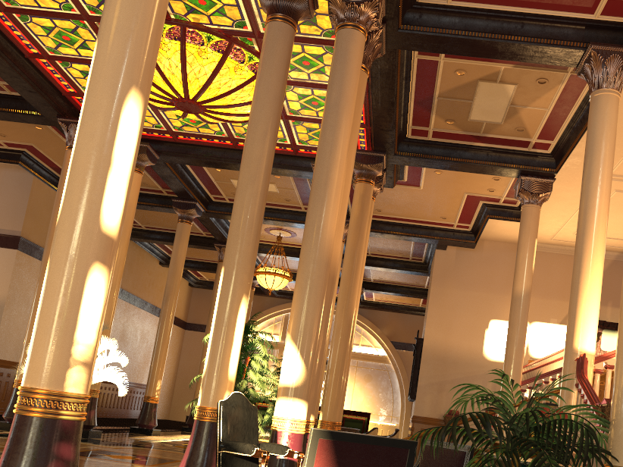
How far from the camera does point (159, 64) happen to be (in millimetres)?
10429

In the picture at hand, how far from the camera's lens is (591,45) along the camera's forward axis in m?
8.22

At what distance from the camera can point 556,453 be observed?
10.2 ft

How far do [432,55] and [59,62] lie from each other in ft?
20.6

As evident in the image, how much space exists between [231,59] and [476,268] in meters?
9.98

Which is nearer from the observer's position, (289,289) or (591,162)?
(591,162)

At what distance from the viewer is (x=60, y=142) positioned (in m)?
15.6

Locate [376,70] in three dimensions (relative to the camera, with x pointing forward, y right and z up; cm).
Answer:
(976, 91, 228)

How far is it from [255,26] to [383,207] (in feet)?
24.3

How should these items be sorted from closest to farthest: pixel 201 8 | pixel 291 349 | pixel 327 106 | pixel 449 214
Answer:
pixel 291 349
pixel 327 106
pixel 201 8
pixel 449 214

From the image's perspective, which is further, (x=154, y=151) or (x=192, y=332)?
(x=192, y=332)

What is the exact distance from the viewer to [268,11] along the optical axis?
8.11 meters

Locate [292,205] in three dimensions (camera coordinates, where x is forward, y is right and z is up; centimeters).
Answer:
(1732, -48, 68)

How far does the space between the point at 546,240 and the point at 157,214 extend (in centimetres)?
1115

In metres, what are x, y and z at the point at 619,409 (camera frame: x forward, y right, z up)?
(3.27, 1.64, -0.91)

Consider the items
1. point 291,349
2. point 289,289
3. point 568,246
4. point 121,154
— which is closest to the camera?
point 121,154

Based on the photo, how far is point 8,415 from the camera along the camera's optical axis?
11851 millimetres

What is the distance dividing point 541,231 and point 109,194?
1439 centimetres

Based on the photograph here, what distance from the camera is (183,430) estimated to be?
1957 centimetres

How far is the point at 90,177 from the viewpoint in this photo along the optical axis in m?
3.87

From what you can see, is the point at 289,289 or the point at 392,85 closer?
the point at 392,85

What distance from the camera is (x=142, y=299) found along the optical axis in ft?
80.6

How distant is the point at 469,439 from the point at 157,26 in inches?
120
